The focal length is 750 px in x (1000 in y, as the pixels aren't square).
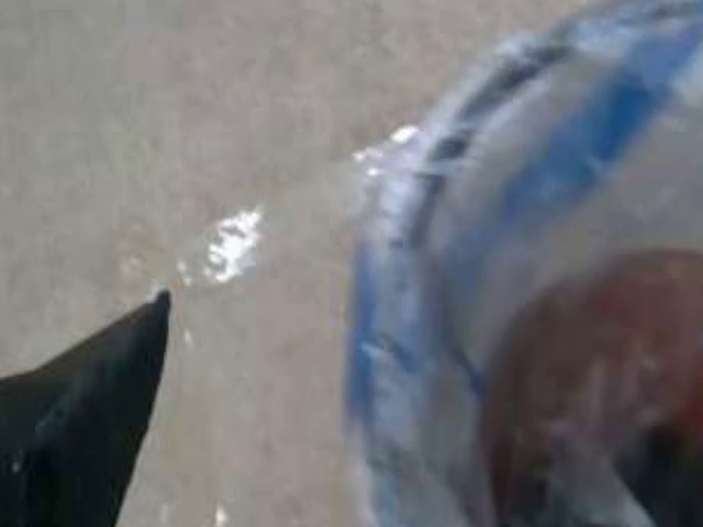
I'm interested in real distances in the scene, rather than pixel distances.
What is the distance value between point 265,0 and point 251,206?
17.1cm

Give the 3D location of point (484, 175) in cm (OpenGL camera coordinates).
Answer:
(4.5, 2.2, -25.2)

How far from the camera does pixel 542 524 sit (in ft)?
1.411

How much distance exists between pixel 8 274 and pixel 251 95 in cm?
22.2

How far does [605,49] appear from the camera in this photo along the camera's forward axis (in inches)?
9.97

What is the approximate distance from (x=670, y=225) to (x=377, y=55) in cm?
36.3

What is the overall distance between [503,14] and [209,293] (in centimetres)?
29.7

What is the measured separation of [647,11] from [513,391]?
0.478ft

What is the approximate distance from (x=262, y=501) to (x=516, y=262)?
0.260 meters

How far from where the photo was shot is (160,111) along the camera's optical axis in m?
0.658

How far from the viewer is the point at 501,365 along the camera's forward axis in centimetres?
32.4

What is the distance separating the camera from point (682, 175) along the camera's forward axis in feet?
0.975

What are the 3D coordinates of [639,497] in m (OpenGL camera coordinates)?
(0.159, -0.096, -0.396)

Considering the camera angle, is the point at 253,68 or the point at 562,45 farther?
the point at 253,68

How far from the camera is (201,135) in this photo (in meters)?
0.638

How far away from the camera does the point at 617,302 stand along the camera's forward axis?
342mm

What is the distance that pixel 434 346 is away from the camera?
0.799ft

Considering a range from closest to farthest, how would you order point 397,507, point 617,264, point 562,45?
point 397,507 < point 562,45 < point 617,264

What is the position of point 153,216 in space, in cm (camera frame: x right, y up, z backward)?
(-15.5, 2.7, -61.1)

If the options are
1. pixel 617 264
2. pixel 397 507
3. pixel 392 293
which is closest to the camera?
pixel 397 507

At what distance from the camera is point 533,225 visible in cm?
29.2

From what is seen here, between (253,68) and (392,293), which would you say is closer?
(392,293)

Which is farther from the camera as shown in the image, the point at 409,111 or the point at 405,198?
the point at 409,111
